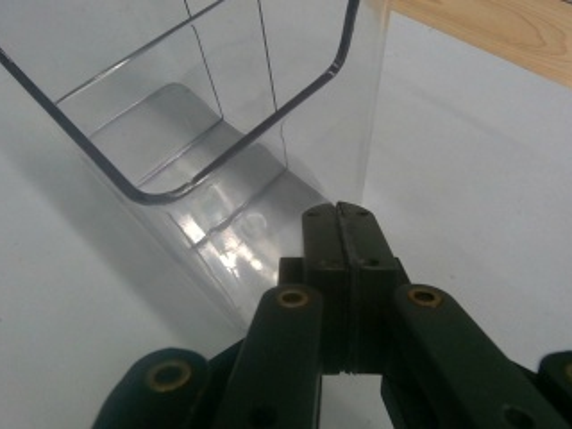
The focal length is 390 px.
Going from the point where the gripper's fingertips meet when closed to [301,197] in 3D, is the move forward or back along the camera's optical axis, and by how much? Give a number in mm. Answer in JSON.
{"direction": "forward", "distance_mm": 48}

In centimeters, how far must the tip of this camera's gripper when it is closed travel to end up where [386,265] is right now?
3.4

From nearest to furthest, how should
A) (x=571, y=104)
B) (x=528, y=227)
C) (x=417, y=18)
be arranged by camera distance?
(x=528, y=227) < (x=571, y=104) < (x=417, y=18)

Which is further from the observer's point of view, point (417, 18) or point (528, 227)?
point (417, 18)

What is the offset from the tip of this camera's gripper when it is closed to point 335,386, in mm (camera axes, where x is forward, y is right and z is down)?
(10, 3, 48)

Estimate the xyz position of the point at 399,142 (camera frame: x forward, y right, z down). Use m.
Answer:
(0.168, 0.050, -0.032)

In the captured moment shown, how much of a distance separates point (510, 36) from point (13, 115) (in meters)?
0.279

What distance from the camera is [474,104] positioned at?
17.5 cm

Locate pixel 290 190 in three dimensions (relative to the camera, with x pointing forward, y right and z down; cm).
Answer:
(16.3, 0.2, -1.0)

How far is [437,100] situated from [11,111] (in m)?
0.211

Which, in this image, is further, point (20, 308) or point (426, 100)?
point (426, 100)

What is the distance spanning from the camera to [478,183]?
0.506 ft

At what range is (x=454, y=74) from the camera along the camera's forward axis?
7.31 inches

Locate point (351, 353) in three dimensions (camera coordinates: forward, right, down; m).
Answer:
(0.078, 0.013, 0.028)

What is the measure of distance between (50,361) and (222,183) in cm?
8.9

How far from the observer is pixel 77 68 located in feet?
0.696

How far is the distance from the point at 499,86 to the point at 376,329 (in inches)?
6.14

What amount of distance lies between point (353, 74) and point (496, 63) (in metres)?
0.071

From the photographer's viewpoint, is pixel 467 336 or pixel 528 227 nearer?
pixel 467 336

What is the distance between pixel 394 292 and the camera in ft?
0.241

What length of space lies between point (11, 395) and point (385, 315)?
0.426 feet

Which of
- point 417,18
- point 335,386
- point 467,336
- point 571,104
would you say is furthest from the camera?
point 417,18

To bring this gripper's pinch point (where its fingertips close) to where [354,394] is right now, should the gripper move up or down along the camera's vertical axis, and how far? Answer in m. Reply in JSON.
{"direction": "down", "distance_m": 0.050}

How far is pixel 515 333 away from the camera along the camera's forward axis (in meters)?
0.125

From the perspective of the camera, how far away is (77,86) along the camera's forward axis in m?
0.205

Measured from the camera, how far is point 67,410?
5.01 inches

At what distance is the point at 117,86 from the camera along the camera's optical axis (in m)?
0.202
